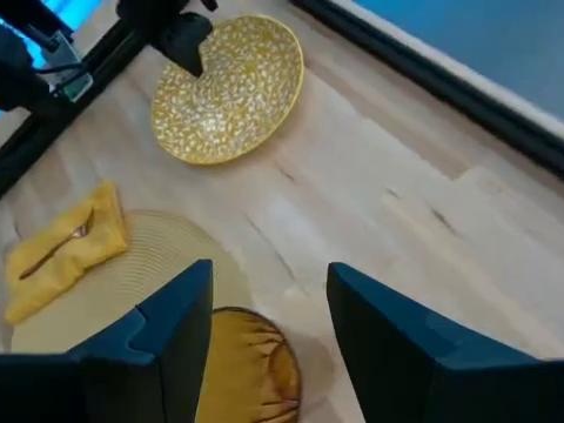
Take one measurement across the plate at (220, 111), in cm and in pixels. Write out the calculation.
Real span ≈ 21.6 cm
Opposite edges: (162, 147), (295, 37)
Apparent span = √((295 - 162)² + (147 - 37)²) = 173 px
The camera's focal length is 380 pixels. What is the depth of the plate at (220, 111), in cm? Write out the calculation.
Distance from the camera = focal length · real span / apparent span = 380 · 21.6 / 173 = 47.4 cm
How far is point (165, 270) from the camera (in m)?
0.460
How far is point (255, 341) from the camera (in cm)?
38.5
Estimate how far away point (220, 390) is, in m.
0.384
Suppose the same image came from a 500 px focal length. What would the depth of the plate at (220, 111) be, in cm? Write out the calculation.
Distance from the camera = focal length · real span / apparent span = 500 · 21.6 / 173 = 62.4 cm
